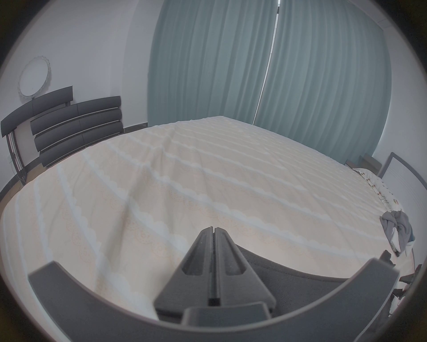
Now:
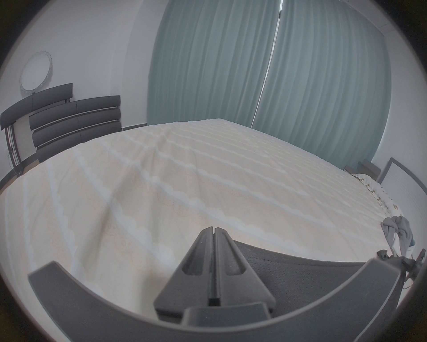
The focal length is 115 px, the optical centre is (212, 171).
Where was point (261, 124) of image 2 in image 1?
[262, 120]
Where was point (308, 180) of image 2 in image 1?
[307, 175]
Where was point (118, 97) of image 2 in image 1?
[118, 97]
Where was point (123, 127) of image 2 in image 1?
[124, 127]
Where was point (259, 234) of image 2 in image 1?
[259, 224]
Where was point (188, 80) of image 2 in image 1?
[187, 78]
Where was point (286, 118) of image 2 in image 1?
[286, 114]
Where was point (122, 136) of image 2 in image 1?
[128, 139]
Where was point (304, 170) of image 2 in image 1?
[303, 166]
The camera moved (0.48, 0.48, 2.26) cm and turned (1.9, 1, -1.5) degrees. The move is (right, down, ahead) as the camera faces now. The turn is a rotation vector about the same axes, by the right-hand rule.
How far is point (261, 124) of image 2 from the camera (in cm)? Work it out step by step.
Match in image 1: (262, 120)
Lens distortion: too large to triangulate
Estimated depth ≈ 112.5 cm
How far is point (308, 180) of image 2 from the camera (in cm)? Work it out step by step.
Match in image 1: (307, 175)
Lens distortion: too large to triangulate
Estimated depth ≈ 30.7 cm
